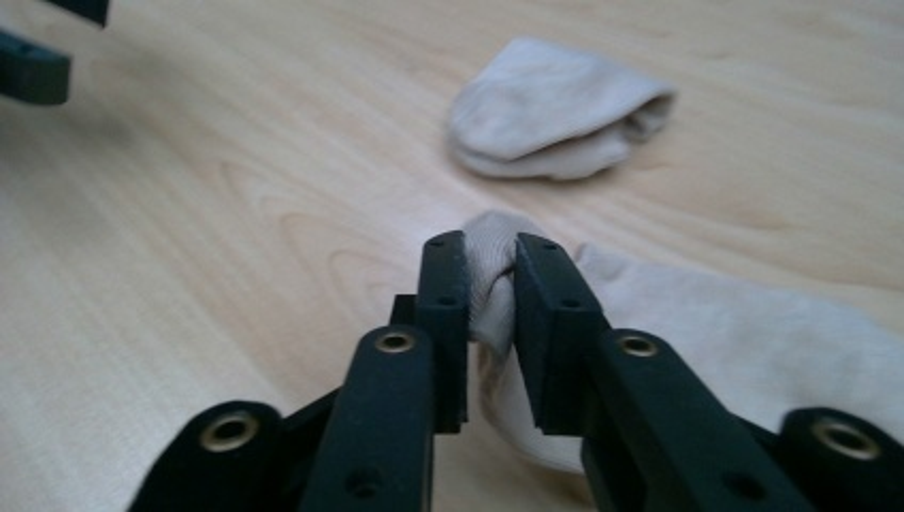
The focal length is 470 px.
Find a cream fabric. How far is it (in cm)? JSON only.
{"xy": [551, 114], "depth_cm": 18.0}
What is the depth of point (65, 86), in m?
0.168
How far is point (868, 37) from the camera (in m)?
0.256
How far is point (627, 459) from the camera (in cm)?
6.3
